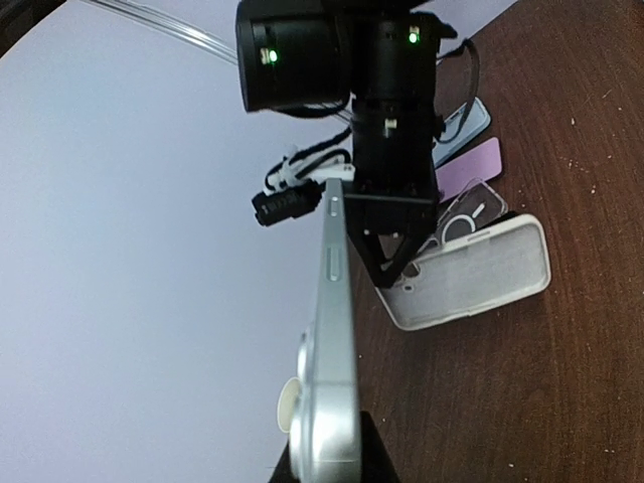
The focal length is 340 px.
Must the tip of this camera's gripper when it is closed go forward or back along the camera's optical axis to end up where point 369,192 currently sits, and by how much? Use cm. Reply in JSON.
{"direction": "forward", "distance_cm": 11.9}

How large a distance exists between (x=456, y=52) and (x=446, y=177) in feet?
1.028

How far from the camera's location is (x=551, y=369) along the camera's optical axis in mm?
254

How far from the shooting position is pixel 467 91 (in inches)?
20.61

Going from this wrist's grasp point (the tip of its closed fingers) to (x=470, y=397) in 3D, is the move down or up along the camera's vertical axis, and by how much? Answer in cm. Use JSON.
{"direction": "down", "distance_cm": 10.4}

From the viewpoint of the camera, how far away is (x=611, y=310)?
0.222 metres

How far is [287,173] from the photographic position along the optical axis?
257mm

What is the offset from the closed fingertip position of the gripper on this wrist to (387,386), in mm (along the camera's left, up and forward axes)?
(-77, -134, 346)

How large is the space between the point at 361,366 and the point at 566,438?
0.331 meters

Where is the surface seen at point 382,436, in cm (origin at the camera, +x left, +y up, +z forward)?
(-6.9, -24.5, 40.2)

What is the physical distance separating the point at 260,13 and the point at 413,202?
14.2cm

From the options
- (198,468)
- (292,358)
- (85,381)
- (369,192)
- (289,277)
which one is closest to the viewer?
(369,192)

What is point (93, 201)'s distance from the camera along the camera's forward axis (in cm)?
52.5

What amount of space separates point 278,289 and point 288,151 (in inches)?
13.26

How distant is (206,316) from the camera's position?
581 millimetres

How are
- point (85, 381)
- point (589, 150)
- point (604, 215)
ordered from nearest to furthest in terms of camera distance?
1. point (604, 215)
2. point (589, 150)
3. point (85, 381)

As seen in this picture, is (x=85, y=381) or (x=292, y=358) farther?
(x=292, y=358)

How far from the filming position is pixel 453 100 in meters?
0.553

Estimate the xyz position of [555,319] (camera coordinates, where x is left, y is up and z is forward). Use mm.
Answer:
(-214, -64, 270)

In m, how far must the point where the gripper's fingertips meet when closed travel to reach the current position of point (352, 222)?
0.157

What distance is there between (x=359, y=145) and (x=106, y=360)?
0.536 m

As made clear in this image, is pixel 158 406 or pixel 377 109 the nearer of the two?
pixel 377 109

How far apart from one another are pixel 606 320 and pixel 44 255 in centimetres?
78.2

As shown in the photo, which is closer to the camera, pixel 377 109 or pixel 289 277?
pixel 377 109

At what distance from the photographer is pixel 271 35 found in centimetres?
14.8

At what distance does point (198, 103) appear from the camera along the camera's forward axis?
0.699 meters

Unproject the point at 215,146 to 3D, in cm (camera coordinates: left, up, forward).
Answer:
(25.3, 23.1, 69.2)
